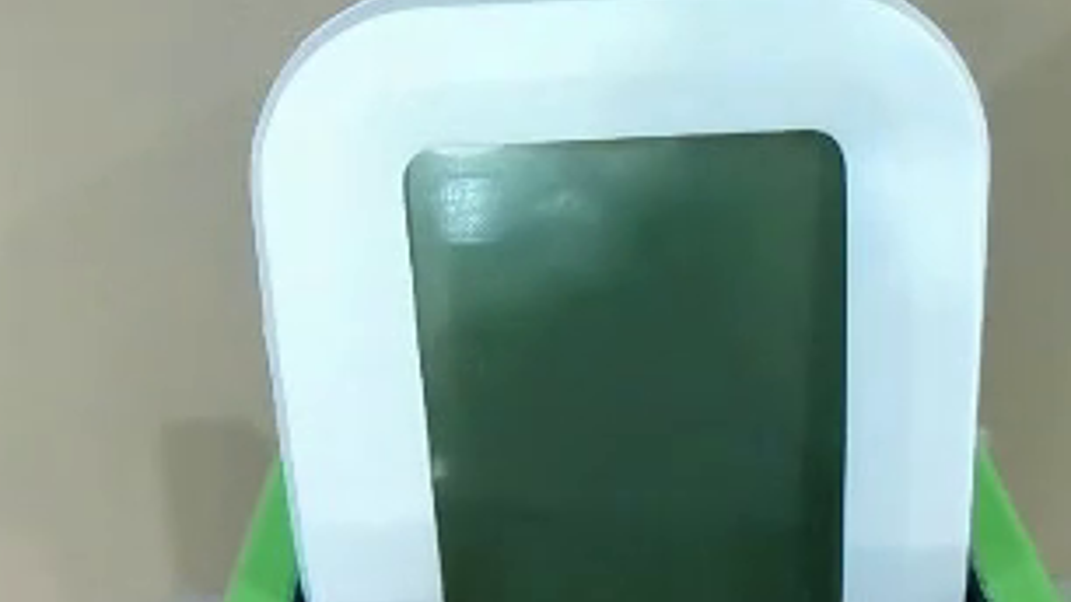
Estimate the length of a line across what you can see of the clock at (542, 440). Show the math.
True span ≈ 6.5 cm
Opposite edges: (281, 445), (971, 434)
Apparent span = √((971 - 281)² + (445 - 434)²) = 690 px
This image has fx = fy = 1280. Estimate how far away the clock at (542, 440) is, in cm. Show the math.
Depth = focal length · true span / apparent span = 1280 · 6.5 / 690 = 12.1 cm
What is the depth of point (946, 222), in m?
0.114
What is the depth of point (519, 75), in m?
0.107
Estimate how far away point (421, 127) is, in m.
0.107
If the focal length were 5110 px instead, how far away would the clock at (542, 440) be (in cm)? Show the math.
Depth = focal length · true span / apparent span = 5110 · 6.5 / 690 = 48.1 cm
